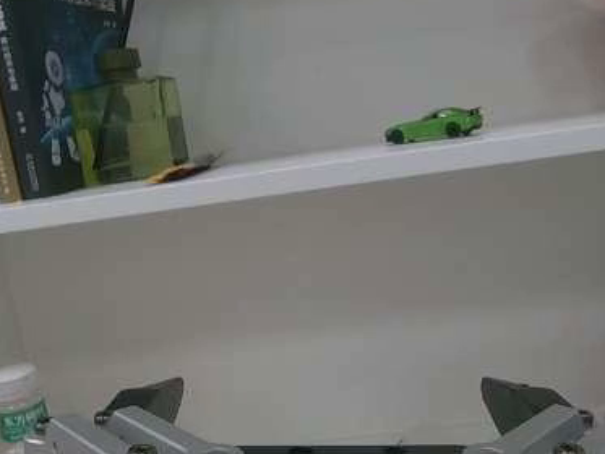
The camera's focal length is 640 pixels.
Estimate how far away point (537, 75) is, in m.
0.67
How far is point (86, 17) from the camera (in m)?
0.61
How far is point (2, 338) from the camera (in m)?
0.71
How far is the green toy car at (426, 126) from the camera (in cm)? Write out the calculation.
Physical span ~ 8.2 cm
Edge pixels: (385, 132), (483, 118)
Span in the image = sqrt((483 - 385)**2 + (132 - 118)**2) = 99 px
Distance from the camera = focal length * physical span / span in the image = 640 * 8.2 / 99 = 53.0 cm
